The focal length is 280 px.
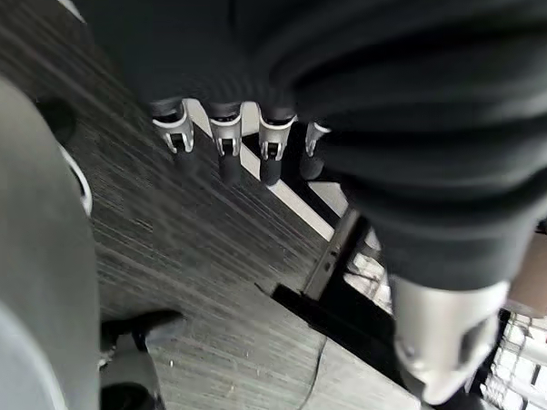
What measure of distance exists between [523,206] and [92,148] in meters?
0.668

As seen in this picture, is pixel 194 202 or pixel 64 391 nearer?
pixel 64 391

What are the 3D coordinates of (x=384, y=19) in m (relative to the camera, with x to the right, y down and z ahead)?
(0.019, -0.031, 0.050)

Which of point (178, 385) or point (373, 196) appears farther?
point (178, 385)

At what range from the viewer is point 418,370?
119 millimetres

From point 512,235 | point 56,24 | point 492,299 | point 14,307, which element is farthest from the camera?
point 56,24

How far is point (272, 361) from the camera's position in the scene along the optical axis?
0.889 meters

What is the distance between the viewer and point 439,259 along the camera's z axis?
8.7 cm

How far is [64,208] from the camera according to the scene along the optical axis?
164 millimetres

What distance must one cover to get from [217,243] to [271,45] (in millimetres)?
694

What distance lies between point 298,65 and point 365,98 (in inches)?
0.68

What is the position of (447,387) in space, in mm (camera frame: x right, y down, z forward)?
(77, 81, 121)

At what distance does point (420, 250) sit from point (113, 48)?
0.112 metres

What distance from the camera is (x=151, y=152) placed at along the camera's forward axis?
2.060 ft

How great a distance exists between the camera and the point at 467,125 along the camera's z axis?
0.056 metres

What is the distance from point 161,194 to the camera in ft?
2.138

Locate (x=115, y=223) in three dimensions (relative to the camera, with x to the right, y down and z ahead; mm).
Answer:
(-341, 41, 618)

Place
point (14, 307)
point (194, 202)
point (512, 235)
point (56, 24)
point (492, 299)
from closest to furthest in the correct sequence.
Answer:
point (512, 235), point (492, 299), point (14, 307), point (56, 24), point (194, 202)

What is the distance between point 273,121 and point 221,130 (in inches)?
1.55

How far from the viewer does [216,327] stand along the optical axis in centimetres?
77.7

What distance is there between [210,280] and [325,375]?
61.2cm

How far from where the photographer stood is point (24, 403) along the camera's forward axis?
11.8 cm

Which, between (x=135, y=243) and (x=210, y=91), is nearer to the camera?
(x=210, y=91)
